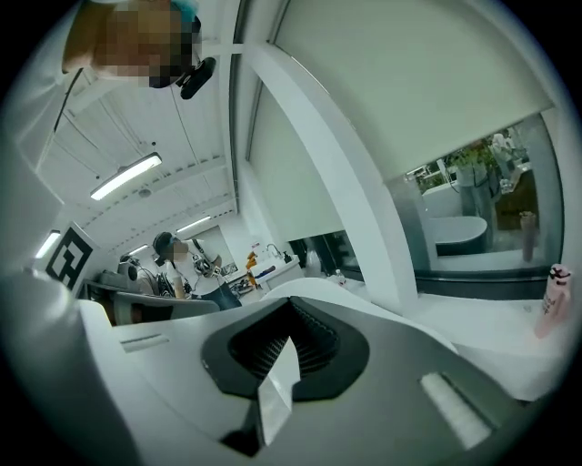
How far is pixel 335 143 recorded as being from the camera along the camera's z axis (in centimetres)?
53.6

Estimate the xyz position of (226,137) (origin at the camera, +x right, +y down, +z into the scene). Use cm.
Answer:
(-93.3, -133.1, 164.3)

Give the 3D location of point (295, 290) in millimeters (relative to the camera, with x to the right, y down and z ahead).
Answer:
(28, 536, 1163)

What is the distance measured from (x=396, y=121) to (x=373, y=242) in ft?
1.763

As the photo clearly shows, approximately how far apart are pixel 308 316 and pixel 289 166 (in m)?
1.309

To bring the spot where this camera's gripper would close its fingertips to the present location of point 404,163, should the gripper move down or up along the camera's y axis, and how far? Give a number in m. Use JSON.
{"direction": "up", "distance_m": 0.333}

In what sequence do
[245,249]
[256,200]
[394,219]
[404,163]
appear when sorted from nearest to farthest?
[404,163], [394,219], [256,200], [245,249]

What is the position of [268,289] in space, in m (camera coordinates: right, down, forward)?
(-0.242, 0.617, 1.352)

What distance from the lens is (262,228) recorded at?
8.084 ft

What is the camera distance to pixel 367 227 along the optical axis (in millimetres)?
580

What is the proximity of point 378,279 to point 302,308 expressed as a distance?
71.7cm

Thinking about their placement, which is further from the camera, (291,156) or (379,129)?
(291,156)

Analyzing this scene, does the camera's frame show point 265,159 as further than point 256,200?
No

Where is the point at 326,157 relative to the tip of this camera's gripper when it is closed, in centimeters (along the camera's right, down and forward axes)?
(17.8, -41.3, 50.7)

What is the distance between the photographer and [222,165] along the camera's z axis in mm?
2212

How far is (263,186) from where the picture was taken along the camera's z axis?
6.753 feet

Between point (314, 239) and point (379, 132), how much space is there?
118.8 centimetres

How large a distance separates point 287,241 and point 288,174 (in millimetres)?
1082

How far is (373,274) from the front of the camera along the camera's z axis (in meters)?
0.646

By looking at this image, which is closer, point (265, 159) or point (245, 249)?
point (265, 159)

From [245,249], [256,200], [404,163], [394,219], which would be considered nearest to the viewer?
[404,163]

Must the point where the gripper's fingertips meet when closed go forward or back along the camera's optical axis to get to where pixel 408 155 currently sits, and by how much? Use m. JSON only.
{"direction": "forward", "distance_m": 0.304}

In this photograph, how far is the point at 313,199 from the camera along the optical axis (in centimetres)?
111.6

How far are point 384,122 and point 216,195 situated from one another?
13.233 feet

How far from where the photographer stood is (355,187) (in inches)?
21.90

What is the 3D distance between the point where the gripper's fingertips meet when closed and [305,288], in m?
1.147

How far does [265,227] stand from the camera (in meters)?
2.249
